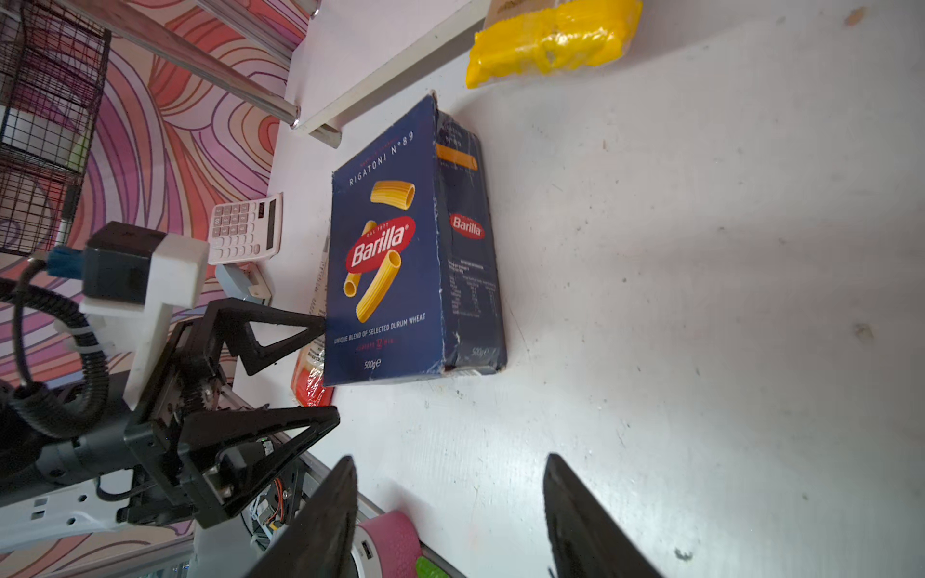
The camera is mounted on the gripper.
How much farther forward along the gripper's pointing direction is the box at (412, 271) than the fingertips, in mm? About 143 millimeters
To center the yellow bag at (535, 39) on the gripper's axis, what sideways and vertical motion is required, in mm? Right 48 millimeters, then up 119 millimeters
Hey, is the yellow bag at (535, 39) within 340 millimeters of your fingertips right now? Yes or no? Yes
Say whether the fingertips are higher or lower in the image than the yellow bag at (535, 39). Lower
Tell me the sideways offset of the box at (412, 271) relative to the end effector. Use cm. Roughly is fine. Left 2 centimeters
